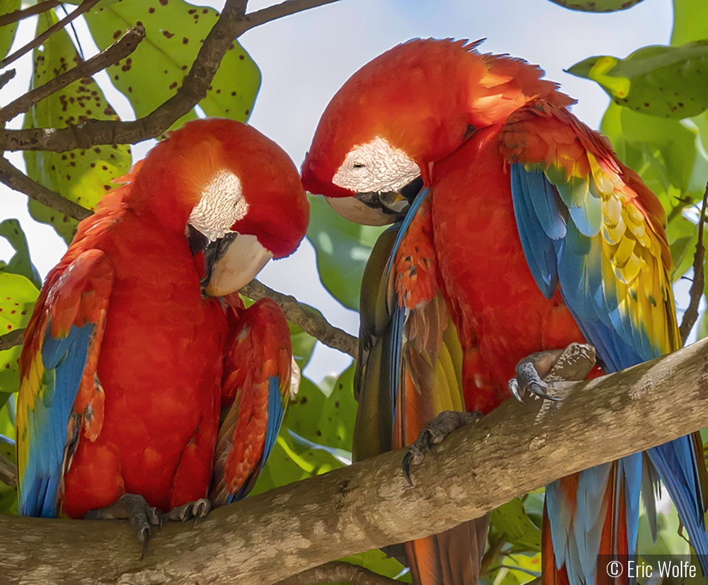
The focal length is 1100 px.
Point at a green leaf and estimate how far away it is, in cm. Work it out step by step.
Pixel: (65, 112)
Endpoints: (51, 10), (70, 240)
Size in pixels = sqrt((70 - 51)**2 + (240 - 10)**2) = 231 px
Physical size ~ 21.1 cm
Distance = focal length * physical size / size in pixels = 1100 * 21.1 / 231 = 100.5 cm
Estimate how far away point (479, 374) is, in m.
0.832
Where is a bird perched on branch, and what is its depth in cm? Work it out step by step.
Pixel: (162, 338)
Endpoints: (95, 515), (240, 126)
Size in pixels = sqrt((240 - 95)**2 + (515 - 126)**2) = 415 px
Physical size ~ 33.1 cm
Distance = focal length * physical size / size in pixels = 1100 * 33.1 / 415 = 87.7 cm
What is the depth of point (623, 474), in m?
0.786
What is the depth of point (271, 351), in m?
0.901
